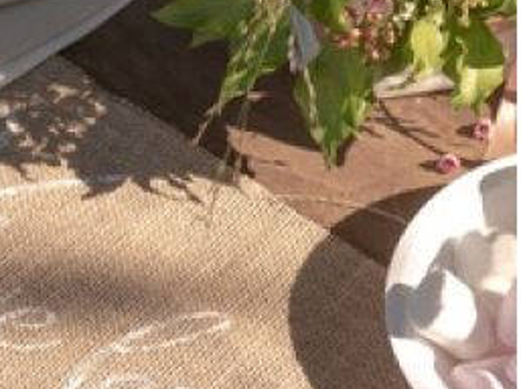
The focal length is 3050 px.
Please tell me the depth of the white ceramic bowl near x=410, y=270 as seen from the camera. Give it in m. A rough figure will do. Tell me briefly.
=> Approximately 1.4 m.
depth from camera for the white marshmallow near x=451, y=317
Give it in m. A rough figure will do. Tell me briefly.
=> It's 1.4 m away.
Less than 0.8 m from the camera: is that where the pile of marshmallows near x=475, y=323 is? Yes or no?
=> No
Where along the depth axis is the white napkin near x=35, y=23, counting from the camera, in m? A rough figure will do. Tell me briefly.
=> About 1.6 m.
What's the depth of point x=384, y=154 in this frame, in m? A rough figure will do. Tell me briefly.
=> Around 1.5 m.
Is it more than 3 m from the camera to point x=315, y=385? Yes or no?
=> No
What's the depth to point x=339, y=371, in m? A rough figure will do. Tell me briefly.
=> Roughly 1.5 m.
